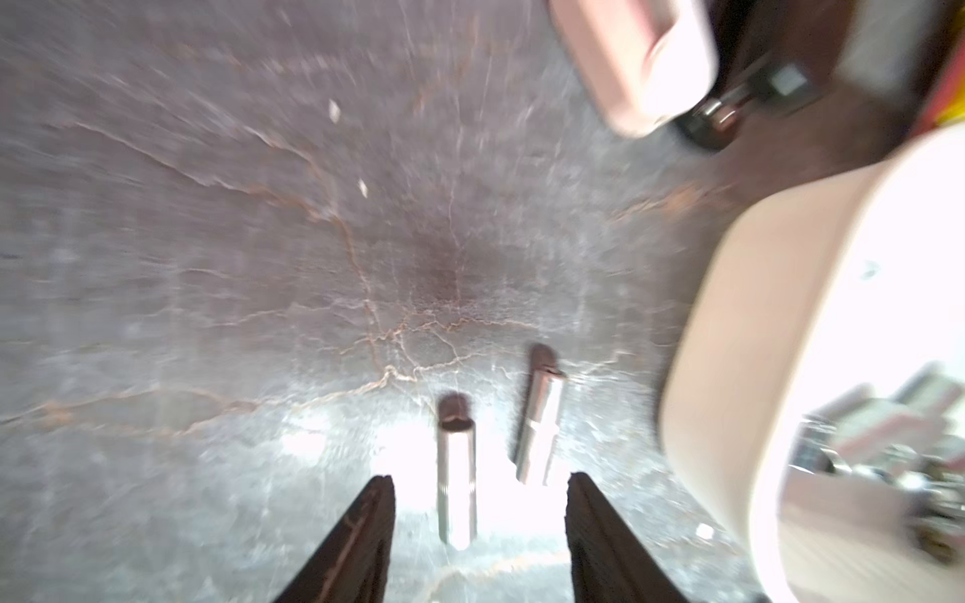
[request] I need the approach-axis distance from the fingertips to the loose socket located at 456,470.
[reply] I'd say 0.03 m.
